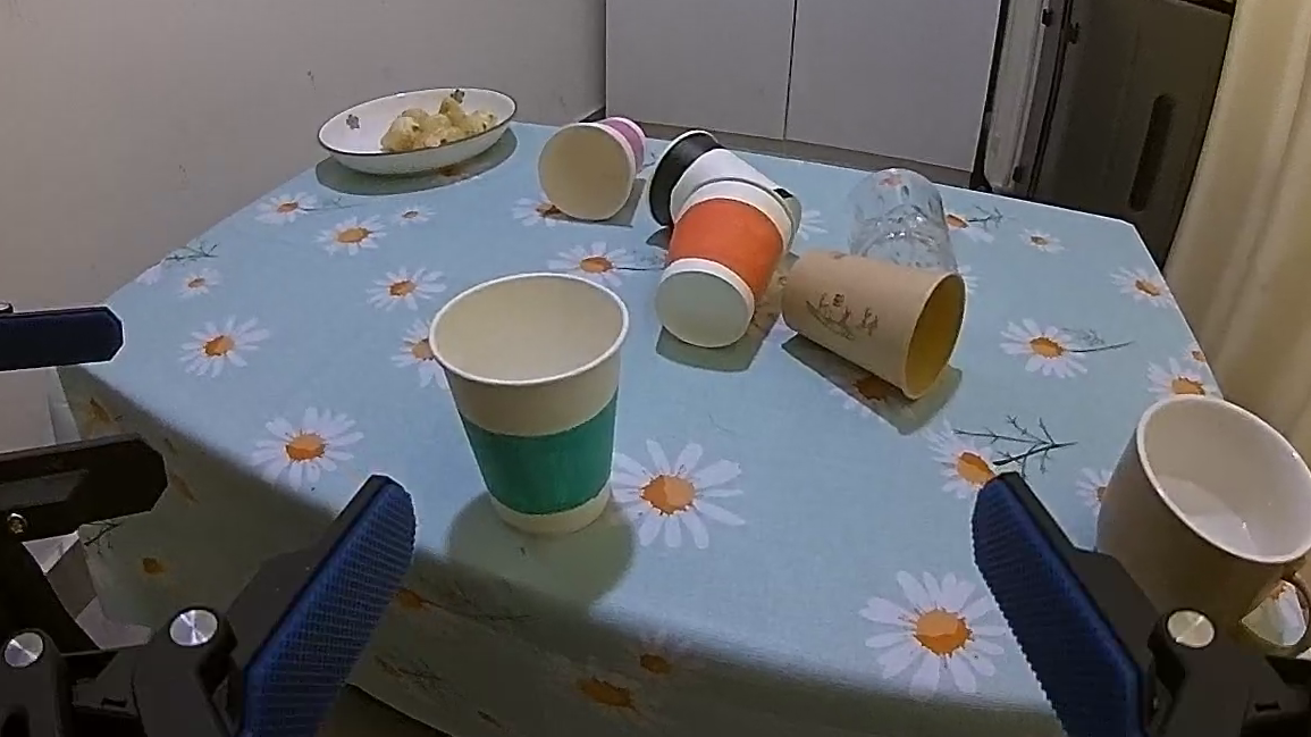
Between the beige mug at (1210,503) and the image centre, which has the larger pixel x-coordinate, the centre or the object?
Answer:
the object
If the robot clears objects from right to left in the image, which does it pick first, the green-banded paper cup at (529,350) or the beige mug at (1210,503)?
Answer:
the beige mug
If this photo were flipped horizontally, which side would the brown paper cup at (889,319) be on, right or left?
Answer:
left
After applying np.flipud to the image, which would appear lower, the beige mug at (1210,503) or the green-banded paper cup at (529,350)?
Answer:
the green-banded paper cup
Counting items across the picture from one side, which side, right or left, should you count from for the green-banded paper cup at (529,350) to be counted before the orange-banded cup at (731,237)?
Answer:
left
